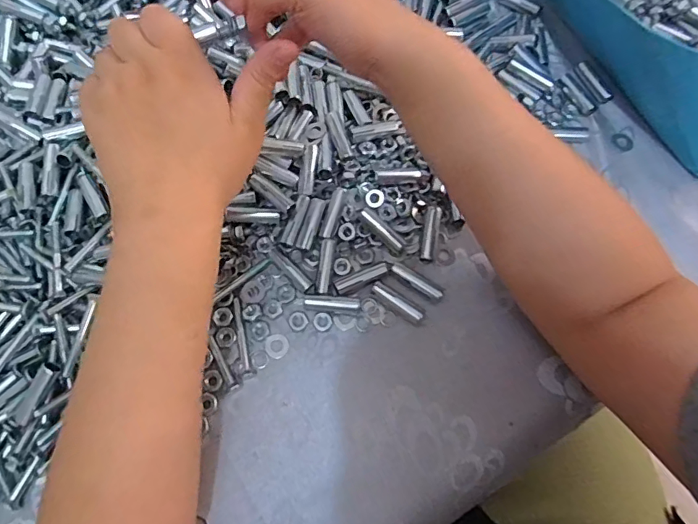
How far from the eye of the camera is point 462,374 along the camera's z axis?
1.102 ft

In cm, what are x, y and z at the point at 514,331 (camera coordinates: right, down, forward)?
(11.1, 4.7, 34.7)

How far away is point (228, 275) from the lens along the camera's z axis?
340mm

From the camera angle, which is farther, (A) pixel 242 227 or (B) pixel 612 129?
(B) pixel 612 129

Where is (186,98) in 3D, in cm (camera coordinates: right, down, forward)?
(-8.0, -8.0, 22.9)

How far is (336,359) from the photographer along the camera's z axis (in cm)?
33.4

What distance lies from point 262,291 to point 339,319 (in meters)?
0.058

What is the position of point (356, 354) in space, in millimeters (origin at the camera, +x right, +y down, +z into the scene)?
(4, 62, 336)

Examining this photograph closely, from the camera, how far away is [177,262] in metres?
0.221

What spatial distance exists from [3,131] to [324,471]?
1.130ft

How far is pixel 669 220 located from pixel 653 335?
0.525 ft

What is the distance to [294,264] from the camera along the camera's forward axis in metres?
0.351

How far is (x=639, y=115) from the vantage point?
413 mm

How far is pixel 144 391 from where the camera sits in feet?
0.729

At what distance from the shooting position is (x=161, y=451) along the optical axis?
0.228 m

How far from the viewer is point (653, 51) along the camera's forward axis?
346 millimetres

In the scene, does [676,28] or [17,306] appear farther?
[676,28]

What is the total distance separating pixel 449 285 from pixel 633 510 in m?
0.295

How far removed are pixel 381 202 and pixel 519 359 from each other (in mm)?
141

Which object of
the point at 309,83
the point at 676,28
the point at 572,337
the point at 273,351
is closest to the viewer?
the point at 572,337

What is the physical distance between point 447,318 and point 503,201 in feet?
0.341

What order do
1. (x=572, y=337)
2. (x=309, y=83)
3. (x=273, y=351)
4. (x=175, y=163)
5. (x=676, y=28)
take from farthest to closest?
(x=676, y=28), (x=309, y=83), (x=273, y=351), (x=572, y=337), (x=175, y=163)

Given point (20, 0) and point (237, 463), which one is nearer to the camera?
point (237, 463)
